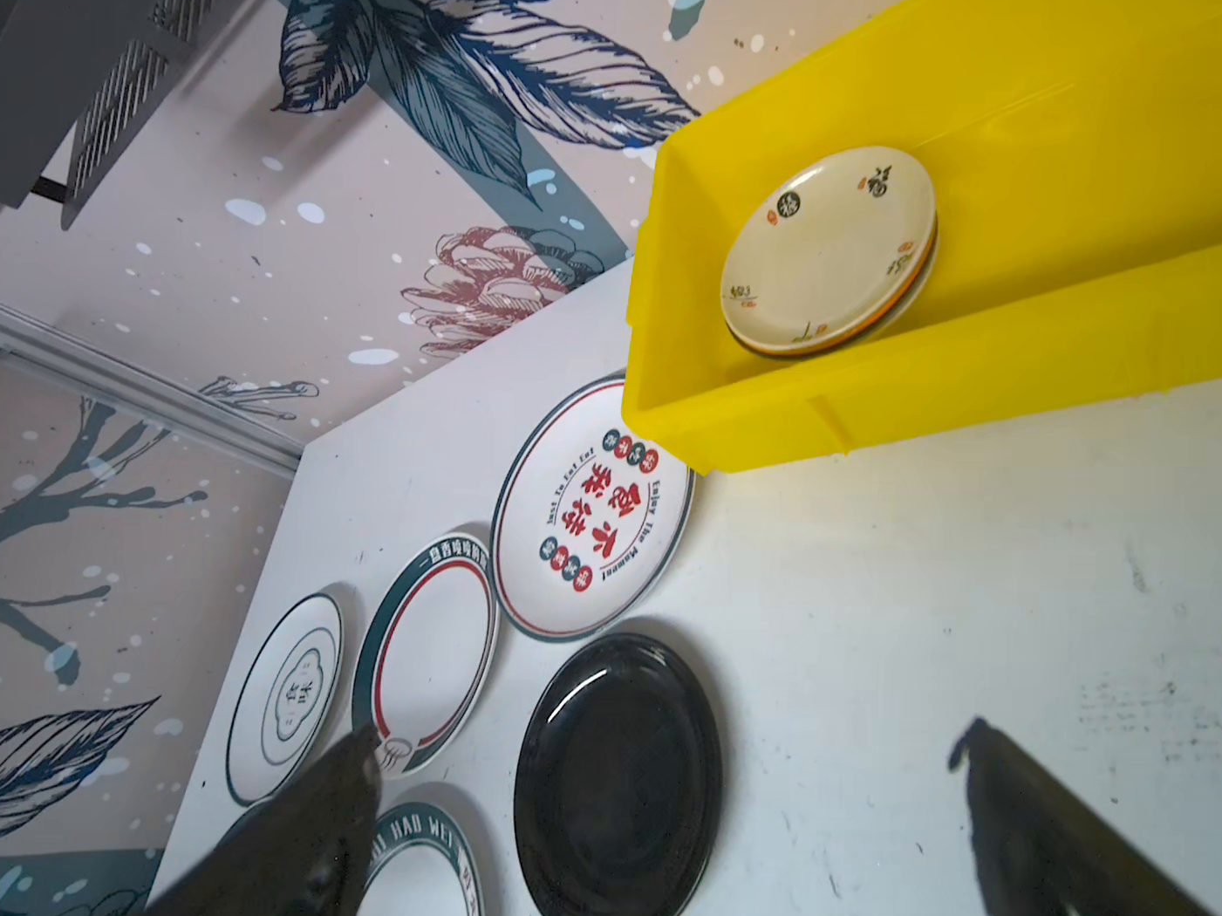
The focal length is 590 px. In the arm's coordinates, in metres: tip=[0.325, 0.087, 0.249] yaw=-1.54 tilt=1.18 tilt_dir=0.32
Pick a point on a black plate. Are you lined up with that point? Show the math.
Black plate: pixel (621, 756)
Going straight down, the gripper lands at: (978, 823)
Gap right in the picture ≈ -0.194 m
Gap up in the picture ≈ 0.039 m
Picture right, in the arm's axes = (cos(yaw), sin(yaw)) = (cos(-1.54), sin(-1.54)) = (0.031, -1.000)
Picture up, in the arm's axes = (-sin(yaw), cos(yaw)) = (1.000, 0.031)
Move = gap right × picture right + gap up × picture up = -0.194 × (0.031, -1.000) + 0.039 × (1.000, 0.031) = (0.033, 0.195) m
New position = tip + move = (0.325, 0.087) + (0.033, 0.195) = (0.358, 0.282) m
Distance to move = √(0.033² + 0.195²) = 0.198 m
Lined up (within 0.02 m)? 0.198 ≥ 0.02, so no
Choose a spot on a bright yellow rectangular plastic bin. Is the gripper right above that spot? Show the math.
Bright yellow rectangular plastic bin: pixel (1197, 102)
Going straight down, the gripper lands at: (978, 823)
Gap right in the picture ≈ 0.207 m
Gap up in the picture ≈ 0.310 m
Picture right, in the arm's axes = (cos(yaw), sin(yaw)) = (cos(-1.54), sin(-1.54)) = (0.031, -1.000)
Picture up, in the arm's axes = (-sin(yaw), cos(yaw)) = (1.000, 0.031)
Move = gap right × picture right + gap up × picture up = 0.207 × (0.031, -1.000) + 0.310 × (1.000, 0.031) = (0.316, -0.197) m
New position = tip + move = (0.325, 0.087) + (0.316, -0.197) = (0.641, -0.110) m
Distance to move = √(0.316² + (-0.197)²) = 0.372 m
Lined up (within 0.02 m)? 0.372 ≥ 0.02, so no
